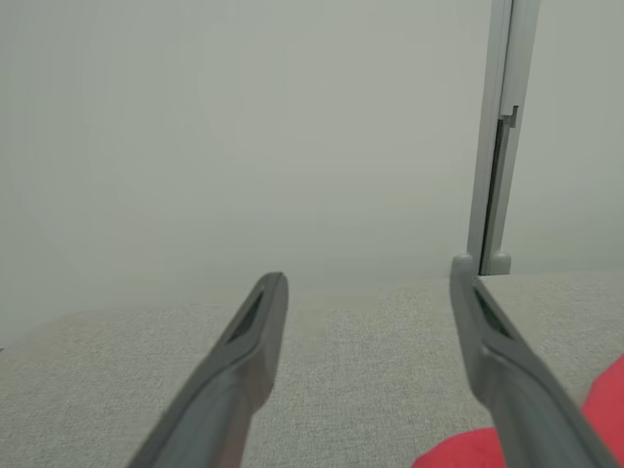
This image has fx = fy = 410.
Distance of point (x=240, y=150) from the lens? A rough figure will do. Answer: I'd say 70 cm.
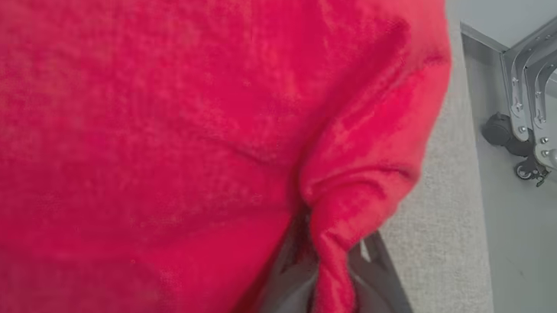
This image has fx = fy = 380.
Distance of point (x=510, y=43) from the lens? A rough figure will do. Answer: I'd say 72 cm.
